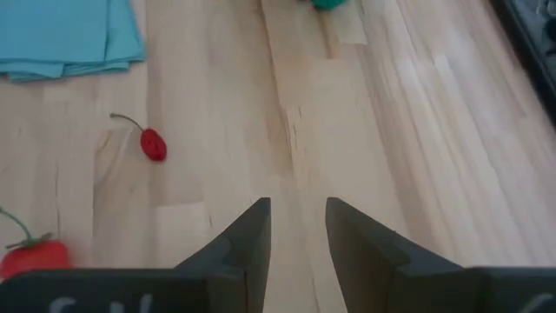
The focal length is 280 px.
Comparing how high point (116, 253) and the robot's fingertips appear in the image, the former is lower.
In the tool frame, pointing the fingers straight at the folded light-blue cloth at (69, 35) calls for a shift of 22.0 cm left and 7.3 cm up.
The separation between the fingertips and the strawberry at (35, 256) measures 21.4 cm.
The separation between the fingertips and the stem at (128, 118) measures 23.5 cm.
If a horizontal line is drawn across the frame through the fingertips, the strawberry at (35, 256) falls below it.
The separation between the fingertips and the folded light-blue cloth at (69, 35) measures 31.3 cm.
